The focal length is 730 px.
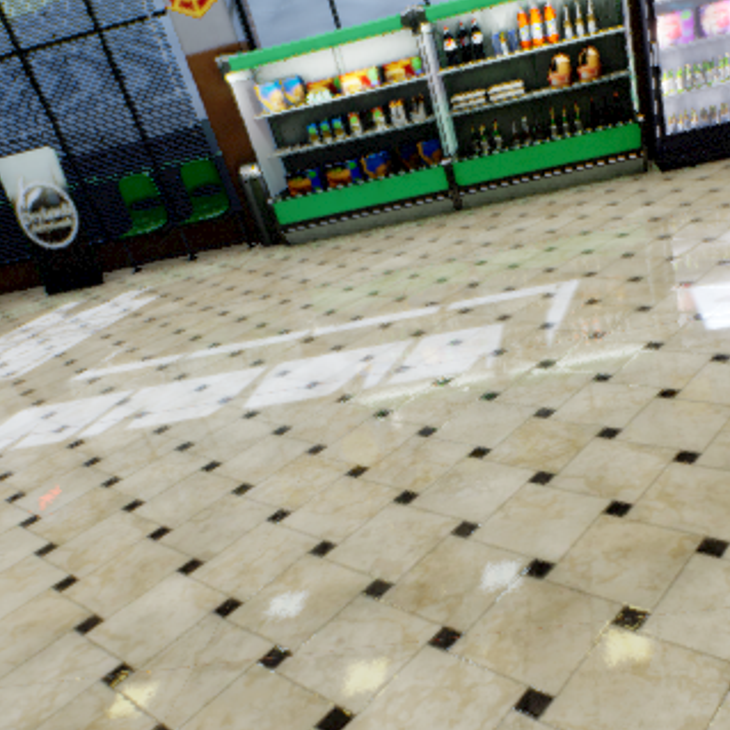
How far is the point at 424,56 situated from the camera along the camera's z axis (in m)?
9.10

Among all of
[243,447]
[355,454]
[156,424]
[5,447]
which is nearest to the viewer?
[355,454]

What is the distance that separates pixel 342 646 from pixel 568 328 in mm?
2814

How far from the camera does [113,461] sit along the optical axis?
476 centimetres

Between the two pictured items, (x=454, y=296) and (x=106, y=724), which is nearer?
(x=106, y=724)

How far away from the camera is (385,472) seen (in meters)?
3.58

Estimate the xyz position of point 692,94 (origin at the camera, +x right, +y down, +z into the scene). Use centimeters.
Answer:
(374, -304, 827)

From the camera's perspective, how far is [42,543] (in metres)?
3.99

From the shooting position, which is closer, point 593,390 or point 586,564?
point 586,564

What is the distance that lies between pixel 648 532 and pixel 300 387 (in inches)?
114

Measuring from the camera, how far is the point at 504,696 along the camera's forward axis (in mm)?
2050

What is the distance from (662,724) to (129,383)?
16.9ft

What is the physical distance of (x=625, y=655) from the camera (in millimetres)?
2033

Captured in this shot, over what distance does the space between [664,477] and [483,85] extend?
7.26 meters

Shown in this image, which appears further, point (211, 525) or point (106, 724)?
point (211, 525)

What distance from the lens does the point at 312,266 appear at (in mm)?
8339

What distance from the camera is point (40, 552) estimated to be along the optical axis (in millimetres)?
3904

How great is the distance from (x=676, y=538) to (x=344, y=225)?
7.34 meters

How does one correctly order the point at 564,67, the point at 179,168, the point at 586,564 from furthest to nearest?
the point at 179,168
the point at 564,67
the point at 586,564

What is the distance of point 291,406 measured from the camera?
475cm

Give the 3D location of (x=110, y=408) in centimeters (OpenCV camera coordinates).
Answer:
(-177, 36, 572)

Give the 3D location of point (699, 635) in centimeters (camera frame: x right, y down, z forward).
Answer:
(102, 82, 201)

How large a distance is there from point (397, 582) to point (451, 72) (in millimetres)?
7226
